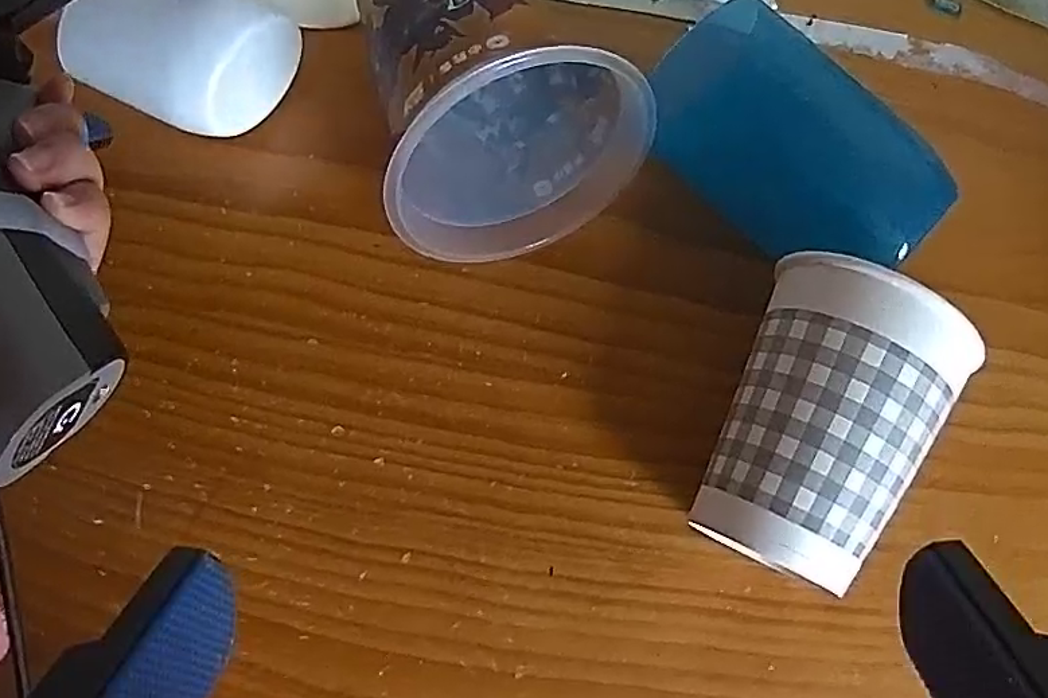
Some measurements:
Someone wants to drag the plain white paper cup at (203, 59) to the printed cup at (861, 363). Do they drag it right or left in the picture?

right

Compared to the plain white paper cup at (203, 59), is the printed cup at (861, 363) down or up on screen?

down

